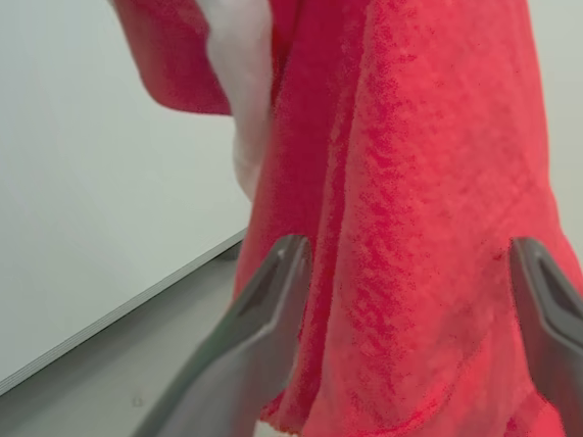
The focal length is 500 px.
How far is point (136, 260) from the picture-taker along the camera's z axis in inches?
27.10

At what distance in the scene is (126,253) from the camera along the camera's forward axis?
673 millimetres

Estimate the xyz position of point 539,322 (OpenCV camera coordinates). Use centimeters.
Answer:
(4.2, 1.8, 7.9)

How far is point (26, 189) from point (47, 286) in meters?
0.12

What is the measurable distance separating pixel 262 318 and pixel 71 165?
0.54m

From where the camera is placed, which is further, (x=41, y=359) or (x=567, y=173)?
(x=41, y=359)

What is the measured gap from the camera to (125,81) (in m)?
0.58

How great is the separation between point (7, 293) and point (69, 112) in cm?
20.0

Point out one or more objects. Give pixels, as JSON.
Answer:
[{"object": "red drape", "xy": [391, 148]}]

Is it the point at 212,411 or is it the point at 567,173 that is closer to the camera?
the point at 212,411

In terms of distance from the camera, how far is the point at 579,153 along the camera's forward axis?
553 mm

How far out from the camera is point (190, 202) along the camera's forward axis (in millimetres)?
719

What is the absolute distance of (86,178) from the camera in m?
0.59

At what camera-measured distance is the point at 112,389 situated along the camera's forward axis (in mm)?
691

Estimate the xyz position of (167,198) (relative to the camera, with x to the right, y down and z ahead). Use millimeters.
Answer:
(-155, -26, 687)

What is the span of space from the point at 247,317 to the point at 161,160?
594 mm

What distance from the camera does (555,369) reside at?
0.243 ft
